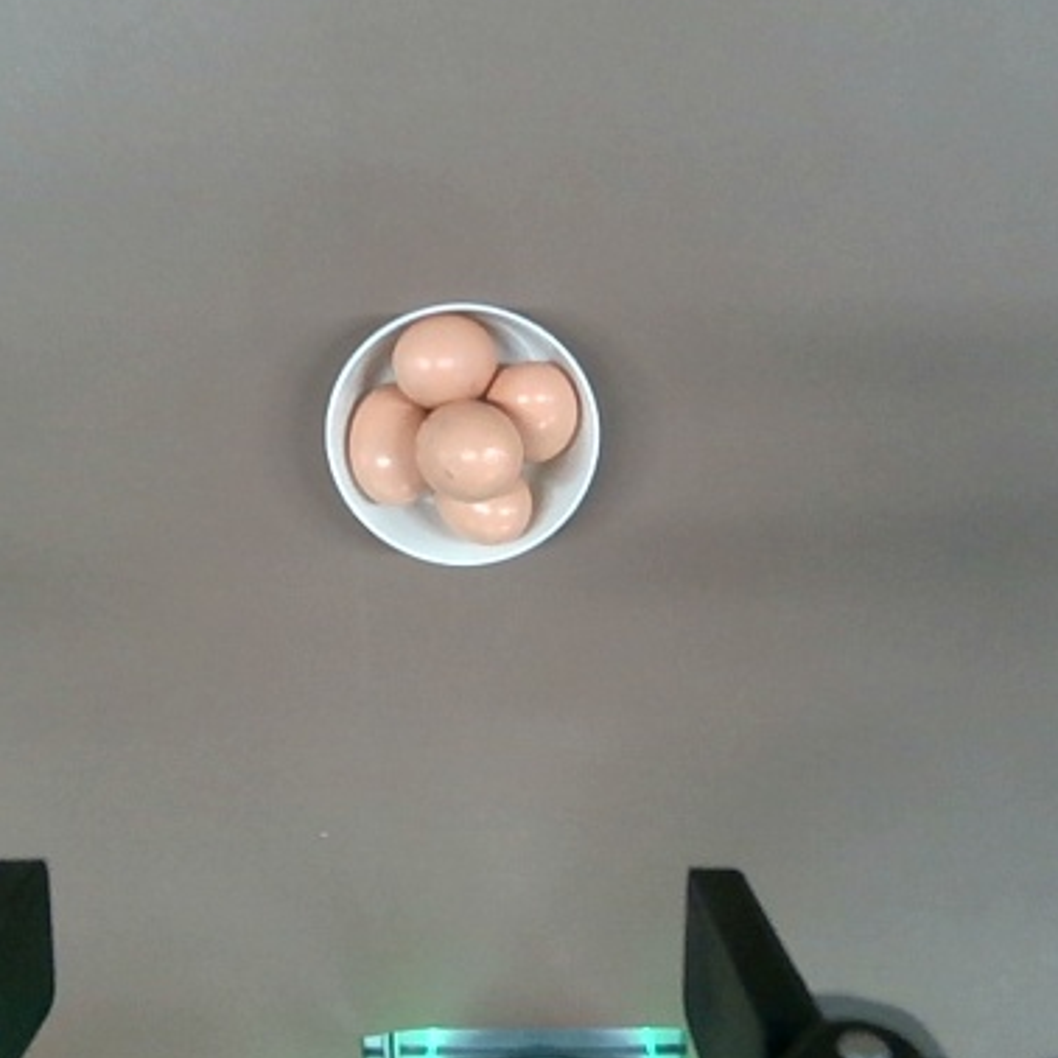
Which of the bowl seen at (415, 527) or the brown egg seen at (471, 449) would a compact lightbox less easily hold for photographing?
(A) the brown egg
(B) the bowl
(B) the bowl
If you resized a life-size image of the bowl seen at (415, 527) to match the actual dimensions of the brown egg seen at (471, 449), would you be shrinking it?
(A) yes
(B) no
(A) yes
